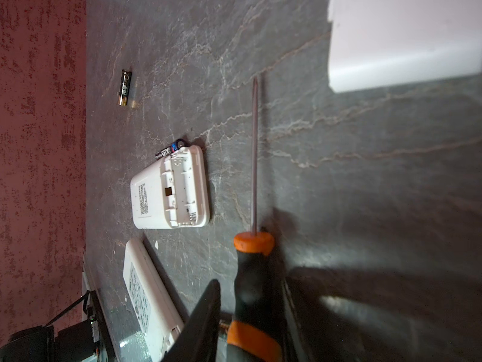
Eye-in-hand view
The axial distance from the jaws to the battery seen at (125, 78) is 225 mm.
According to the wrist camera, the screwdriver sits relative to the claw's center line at 9 mm down.
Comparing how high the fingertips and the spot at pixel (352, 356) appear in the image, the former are higher.
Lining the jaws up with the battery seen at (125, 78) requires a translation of 153 mm left and 74 mm up.
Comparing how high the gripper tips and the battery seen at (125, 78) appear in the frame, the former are lower.
